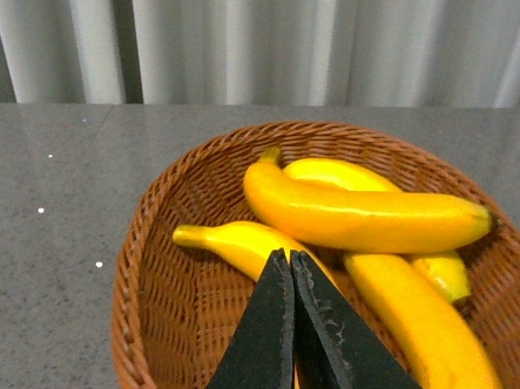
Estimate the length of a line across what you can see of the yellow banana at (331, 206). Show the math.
True size ≈ 16.6 cm
Opposite edges: (244, 183), (469, 243)
Size in pixels = √((469 − 244)² + (243 − 183)²) = 233 px
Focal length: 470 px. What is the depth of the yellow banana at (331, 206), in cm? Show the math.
Distance = focal length × true size / size in pixels = 470 × 16.6 / 233 = 33.5 cm
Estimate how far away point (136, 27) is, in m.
0.592
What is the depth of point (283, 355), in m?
0.066
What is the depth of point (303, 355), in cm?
8.0
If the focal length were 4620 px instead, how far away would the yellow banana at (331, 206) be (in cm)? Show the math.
Distance = focal length × true size / size in pixels = 4620 × 16.6 / 233 = 329.2 cm
